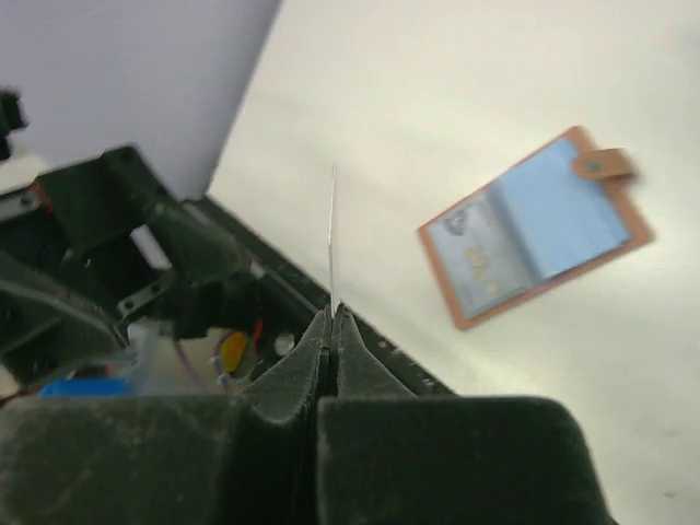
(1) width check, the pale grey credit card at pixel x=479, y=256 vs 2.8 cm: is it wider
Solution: yes
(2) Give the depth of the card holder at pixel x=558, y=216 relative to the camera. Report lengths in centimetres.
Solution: 31.6 cm
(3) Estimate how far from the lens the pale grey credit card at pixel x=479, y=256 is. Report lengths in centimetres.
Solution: 35.3 cm
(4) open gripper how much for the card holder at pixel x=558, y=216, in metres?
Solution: 0.101 m
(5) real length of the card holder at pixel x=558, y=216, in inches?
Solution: 6.5 in
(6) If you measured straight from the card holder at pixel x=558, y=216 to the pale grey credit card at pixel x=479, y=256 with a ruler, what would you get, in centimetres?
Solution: 6.7 cm
